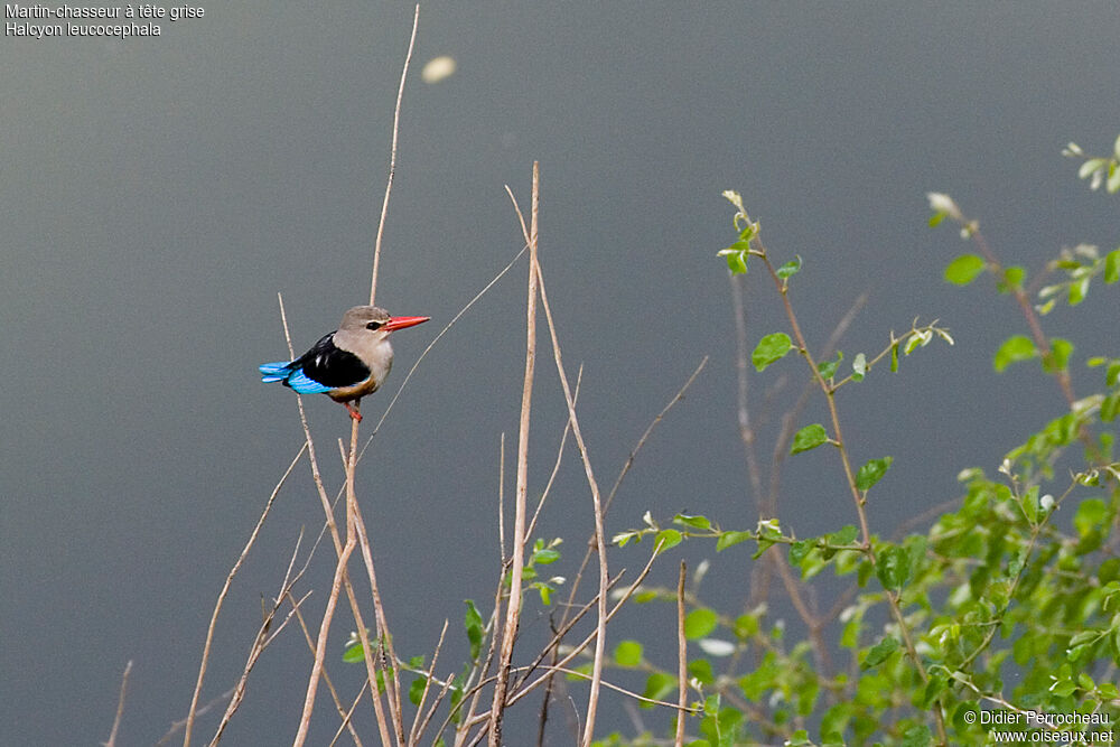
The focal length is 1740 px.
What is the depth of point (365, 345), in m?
1.834
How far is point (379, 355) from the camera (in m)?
1.832
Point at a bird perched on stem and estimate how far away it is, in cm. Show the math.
Position in the image: (345, 357)
Endpoints: (264, 382), (428, 317)
Span in pixels = √((428 − 264)² + (382 − 317)²) = 176 px
Actual span ≈ 18.5 cm
Depth = focal length × actual span / span in pixels = 1740 × 18.5 / 176 = 182.9 cm
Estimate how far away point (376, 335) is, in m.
1.827
